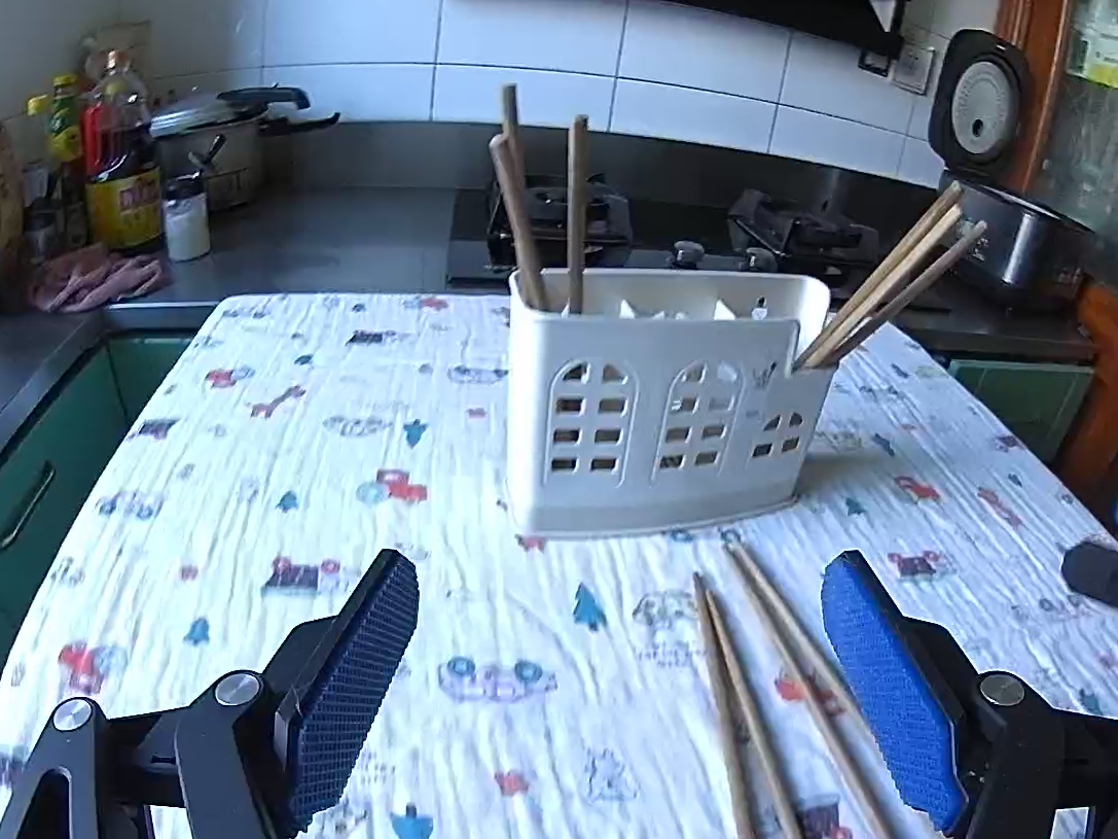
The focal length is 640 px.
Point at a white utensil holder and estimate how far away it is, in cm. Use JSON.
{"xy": [662, 408], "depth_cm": 33.8}
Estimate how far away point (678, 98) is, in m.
1.107
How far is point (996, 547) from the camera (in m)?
0.406
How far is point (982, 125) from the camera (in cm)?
107.2
